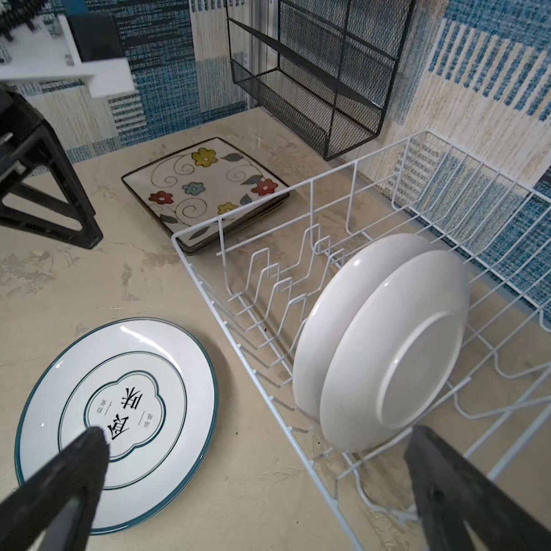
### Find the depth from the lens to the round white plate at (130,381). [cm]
35.9

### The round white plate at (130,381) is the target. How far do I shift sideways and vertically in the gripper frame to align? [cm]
left: 14.5 and down: 18.1

